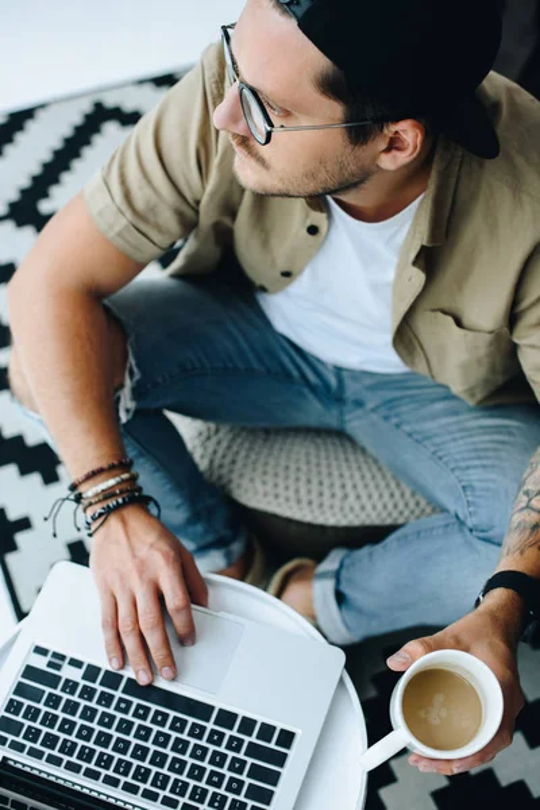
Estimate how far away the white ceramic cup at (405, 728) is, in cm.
80.3
